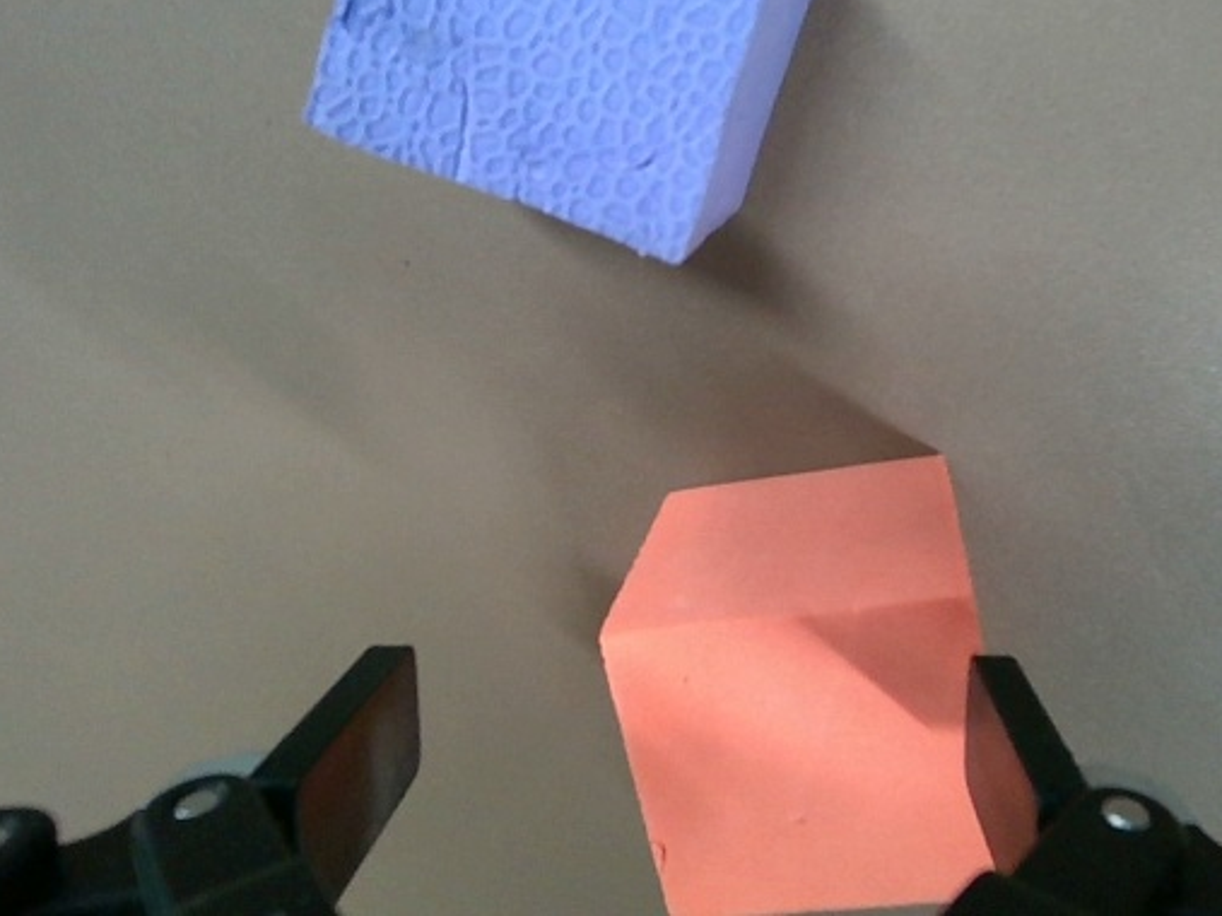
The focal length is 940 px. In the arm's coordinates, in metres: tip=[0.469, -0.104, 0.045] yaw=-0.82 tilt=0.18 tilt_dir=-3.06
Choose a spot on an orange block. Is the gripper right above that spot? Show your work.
Orange block: pixel (806, 702)
Where the gripper would land: (693, 701)
Gap right in the picture ≈ 0.020 m
Gap up in the picture ≈ 0.006 m
Picture right, in the arm's axes = (cos(yaw), sin(yaw)) = (cos(-0.82), sin(-0.82)) = (0.682, -0.731)
Picture up, in the arm's axes = (-sin(yaw), cos(yaw)) = (0.731, 0.682)
Move = gap right · picture right + gap up · picture up = 0.020 · (0.682, -0.731) + 0.006 · (0.731, 0.682) = (0.018, -0.011) m
New position = tip + move = (0.469, -0.104) + (0.018, -0.011) = (0.487, -0.115) m
Length of the move = √(0.018² + (-0.011)²) = 0.021 m
Lined up (within 0.02 m)? 0.021 ≥ 0.02, so no
